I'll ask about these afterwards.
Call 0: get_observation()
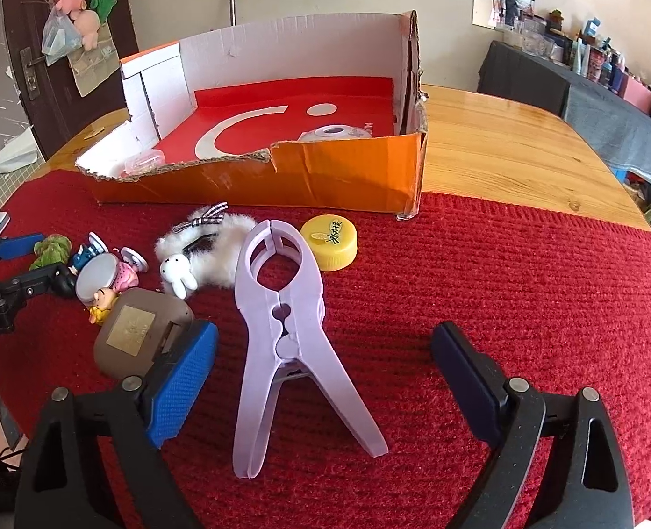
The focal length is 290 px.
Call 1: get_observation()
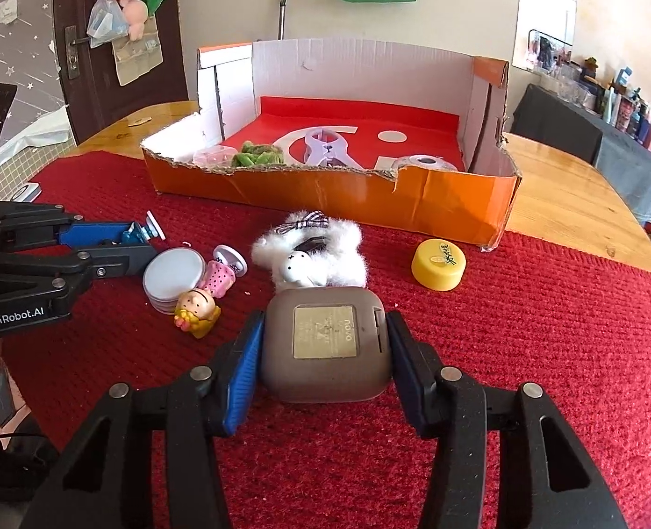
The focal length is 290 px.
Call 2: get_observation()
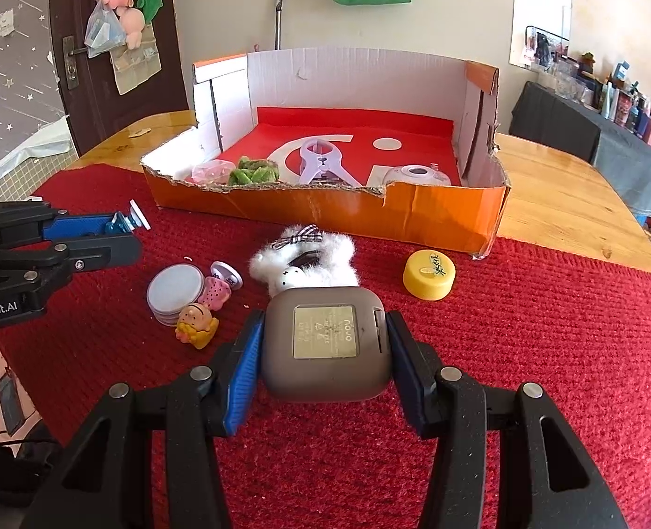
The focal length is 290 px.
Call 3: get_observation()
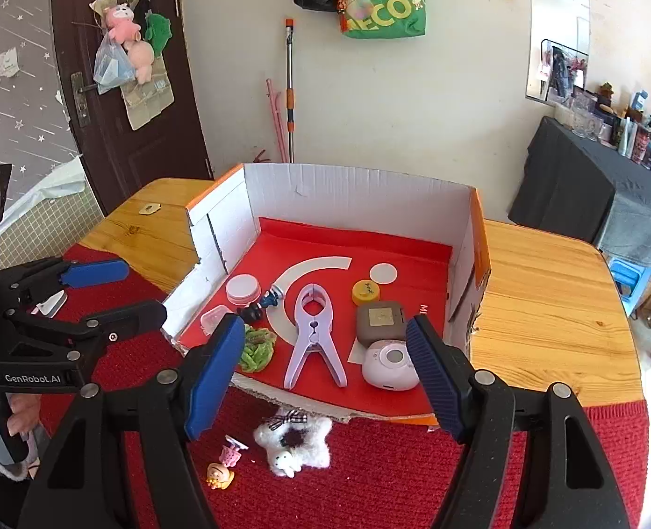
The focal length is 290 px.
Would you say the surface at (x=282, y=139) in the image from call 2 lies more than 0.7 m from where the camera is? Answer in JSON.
{"answer": false}
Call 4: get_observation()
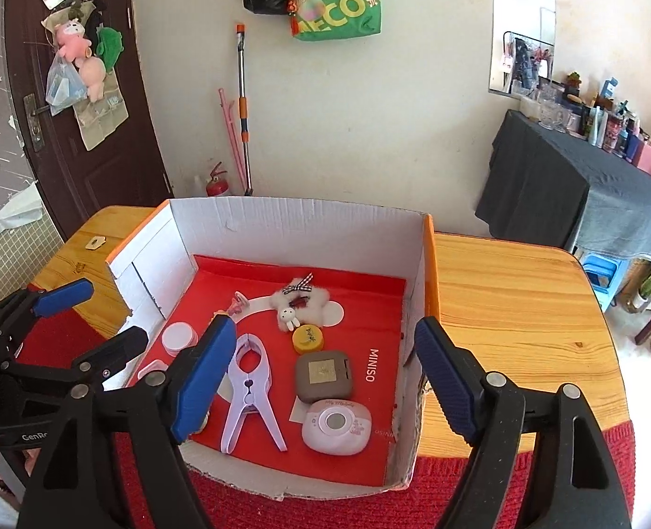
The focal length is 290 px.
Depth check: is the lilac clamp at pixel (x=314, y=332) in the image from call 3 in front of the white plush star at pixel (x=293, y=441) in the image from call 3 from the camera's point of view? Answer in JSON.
{"answer": false}
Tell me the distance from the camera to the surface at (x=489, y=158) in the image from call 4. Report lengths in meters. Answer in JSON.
{"answer_m": 0.999}
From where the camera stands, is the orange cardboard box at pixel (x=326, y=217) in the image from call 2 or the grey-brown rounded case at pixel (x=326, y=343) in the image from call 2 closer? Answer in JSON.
{"answer": "grey-brown rounded case"}
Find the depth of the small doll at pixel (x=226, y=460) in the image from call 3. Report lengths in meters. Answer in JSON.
{"answer_m": 0.183}
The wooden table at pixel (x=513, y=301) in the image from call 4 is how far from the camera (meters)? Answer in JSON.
{"answer_m": 0.295}
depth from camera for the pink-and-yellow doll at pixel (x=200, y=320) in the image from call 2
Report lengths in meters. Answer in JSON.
{"answer_m": 0.125}
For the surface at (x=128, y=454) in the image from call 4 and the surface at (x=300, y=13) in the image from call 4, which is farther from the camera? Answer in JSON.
{"answer": "surface at (x=300, y=13) in the image from call 4"}
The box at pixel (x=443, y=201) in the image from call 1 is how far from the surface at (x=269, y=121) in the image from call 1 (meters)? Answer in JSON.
{"answer_m": 0.268}
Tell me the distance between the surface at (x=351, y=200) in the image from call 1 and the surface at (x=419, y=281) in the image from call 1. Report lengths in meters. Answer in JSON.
{"answer_m": 0.060}
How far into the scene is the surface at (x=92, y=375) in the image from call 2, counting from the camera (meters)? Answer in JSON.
{"answer_m": 0.108}
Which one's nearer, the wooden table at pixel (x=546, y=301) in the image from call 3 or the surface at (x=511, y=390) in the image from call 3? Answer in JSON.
{"answer": "surface at (x=511, y=390) in the image from call 3"}
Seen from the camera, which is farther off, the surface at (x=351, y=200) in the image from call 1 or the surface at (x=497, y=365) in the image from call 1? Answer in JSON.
{"answer": "surface at (x=351, y=200) in the image from call 1"}
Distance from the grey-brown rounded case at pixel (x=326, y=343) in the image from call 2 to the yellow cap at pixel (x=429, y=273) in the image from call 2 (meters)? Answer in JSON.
{"answer_m": 0.075}
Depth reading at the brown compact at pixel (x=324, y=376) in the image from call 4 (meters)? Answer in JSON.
{"answer_m": 0.228}
